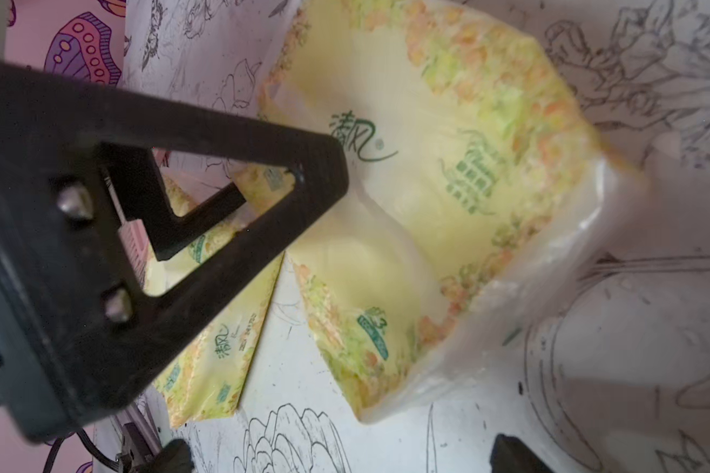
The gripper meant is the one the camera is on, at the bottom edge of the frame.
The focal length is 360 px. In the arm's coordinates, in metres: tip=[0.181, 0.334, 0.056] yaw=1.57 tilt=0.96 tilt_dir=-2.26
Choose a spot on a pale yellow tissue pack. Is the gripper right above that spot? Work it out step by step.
Pale yellow tissue pack: pixel (493, 193)
Where the gripper would land: (448, 415)
Gap right in the picture: about 0.032 m
Gap up in the picture: about 0.064 m
Picture right, in the arm's axes = (cos(yaw), sin(yaw)) = (cos(1.57), sin(1.57)) = (0.001, 1.000)
Picture up, in the arm's axes = (-sin(yaw), cos(yaw)) = (-1.000, 0.001)
Move = gap right * picture right + gap up * picture up = 0.032 * (0.001, 1.000) + 0.064 * (-1.000, 0.001) = (-0.064, 0.032) m
New position = tip + move = (0.181, 0.334) + (-0.064, 0.032) = (0.117, 0.366) m
Length of the move = sqrt((-0.064)^2 + 0.032^2) = 0.072 m
Lined up (within 0.02 m)? 0.072 >= 0.02, so no
